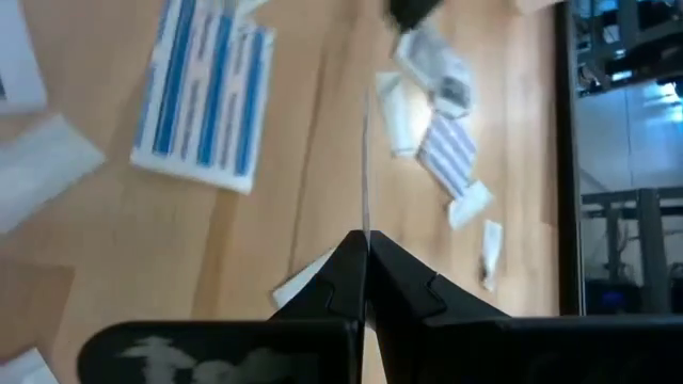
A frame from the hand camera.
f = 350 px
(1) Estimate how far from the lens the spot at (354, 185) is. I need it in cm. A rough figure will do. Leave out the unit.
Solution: 21
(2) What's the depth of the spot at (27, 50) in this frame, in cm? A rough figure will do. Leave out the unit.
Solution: 12
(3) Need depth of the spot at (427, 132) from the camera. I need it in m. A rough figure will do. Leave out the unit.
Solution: 0.27
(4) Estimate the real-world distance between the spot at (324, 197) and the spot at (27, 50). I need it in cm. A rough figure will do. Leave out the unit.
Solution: 14
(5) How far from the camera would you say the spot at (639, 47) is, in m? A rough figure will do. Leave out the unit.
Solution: 2.54
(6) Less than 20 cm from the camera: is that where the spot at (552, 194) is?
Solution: No
